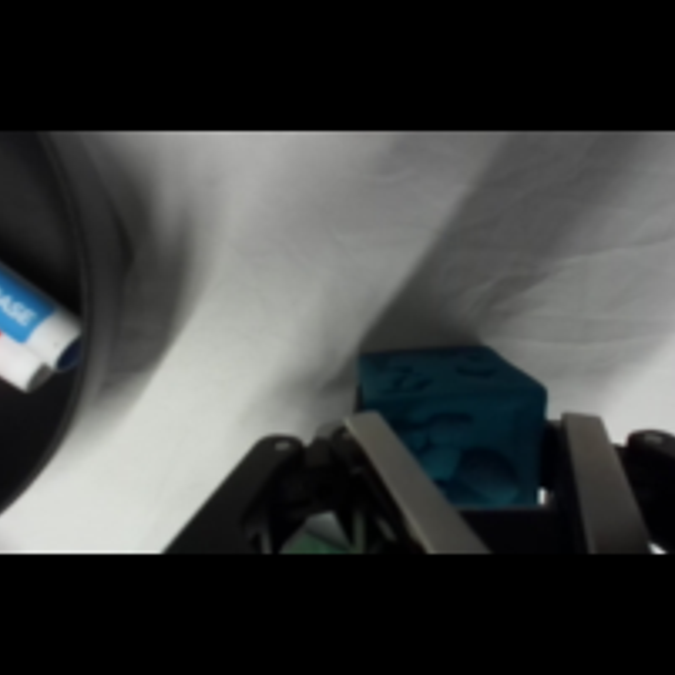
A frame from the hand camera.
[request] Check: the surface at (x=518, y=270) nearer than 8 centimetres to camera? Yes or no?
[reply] no
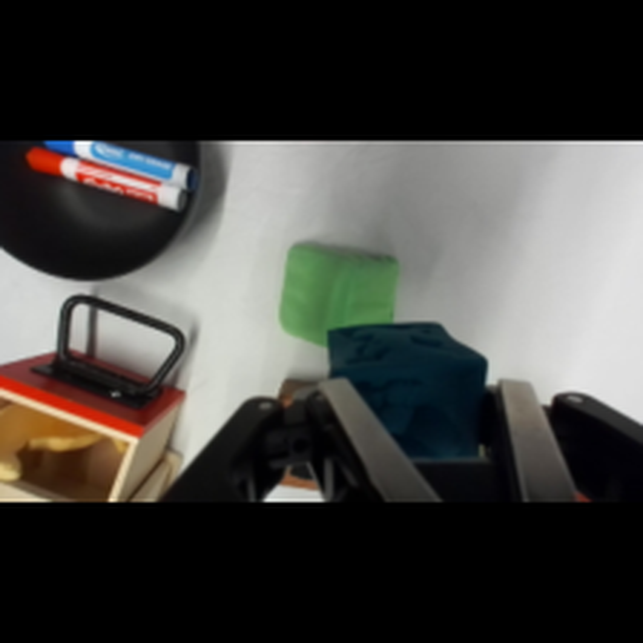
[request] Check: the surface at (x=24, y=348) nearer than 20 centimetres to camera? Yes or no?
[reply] no
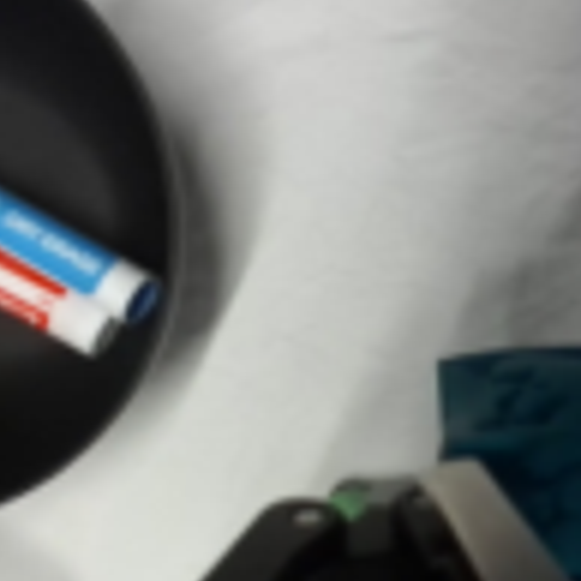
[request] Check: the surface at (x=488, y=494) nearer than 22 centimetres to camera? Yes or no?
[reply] yes
